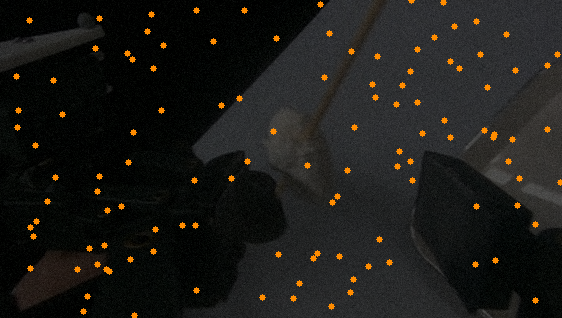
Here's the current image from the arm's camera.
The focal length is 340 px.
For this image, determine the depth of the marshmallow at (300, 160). 0.112 m
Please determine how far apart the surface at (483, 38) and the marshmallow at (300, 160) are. 0.228 m
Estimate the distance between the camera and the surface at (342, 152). 0.281 m
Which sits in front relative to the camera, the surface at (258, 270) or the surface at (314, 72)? The surface at (258, 270)
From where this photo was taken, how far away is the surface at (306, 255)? 0.245 m
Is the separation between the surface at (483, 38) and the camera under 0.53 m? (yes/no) Yes
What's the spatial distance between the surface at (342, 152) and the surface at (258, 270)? 0.117 m
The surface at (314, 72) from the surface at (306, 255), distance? 0.217 m
